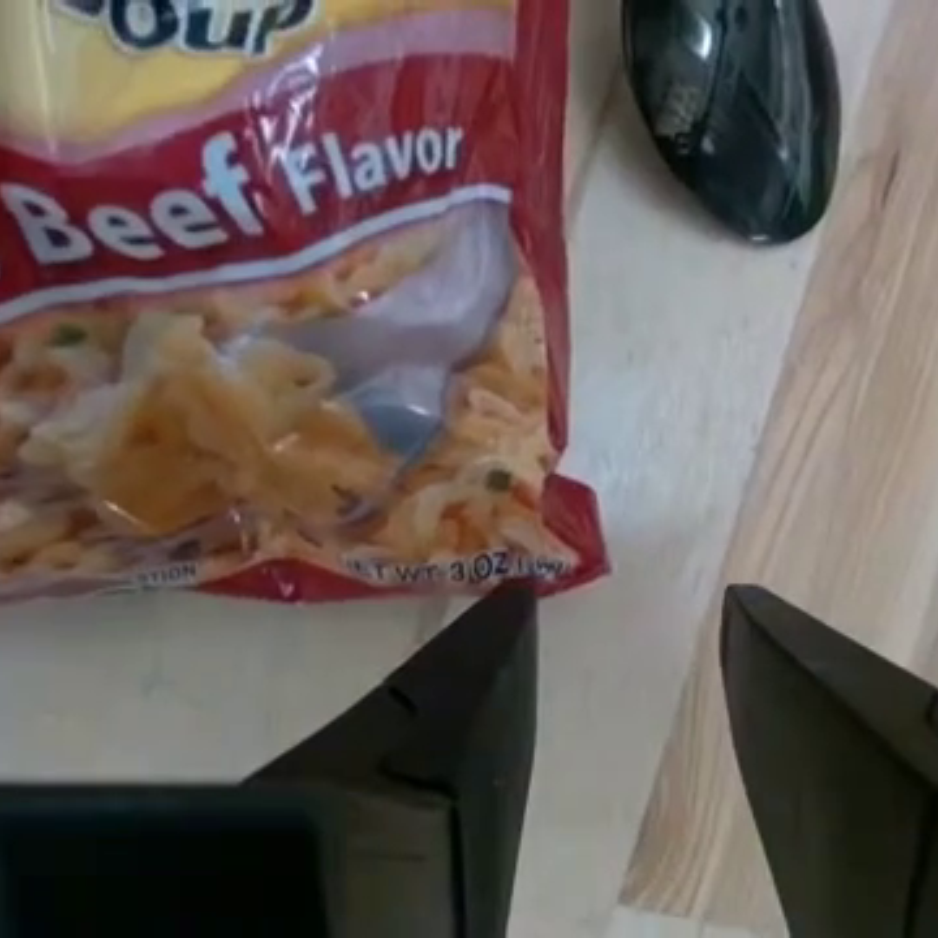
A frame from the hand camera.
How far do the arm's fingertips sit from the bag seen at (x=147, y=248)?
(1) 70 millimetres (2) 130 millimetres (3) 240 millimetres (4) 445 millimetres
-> (1)
